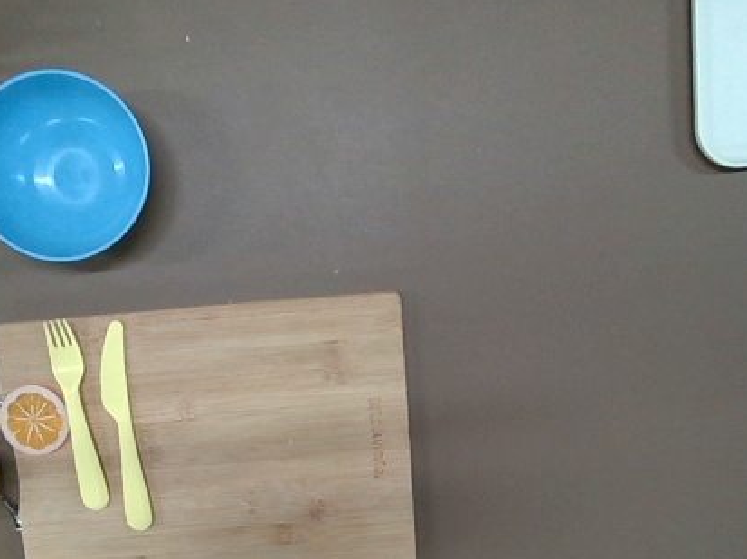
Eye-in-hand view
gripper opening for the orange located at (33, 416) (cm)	5.4
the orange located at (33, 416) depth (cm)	56.8
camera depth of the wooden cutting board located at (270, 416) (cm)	57.3
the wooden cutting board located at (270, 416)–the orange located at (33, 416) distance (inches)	7.6
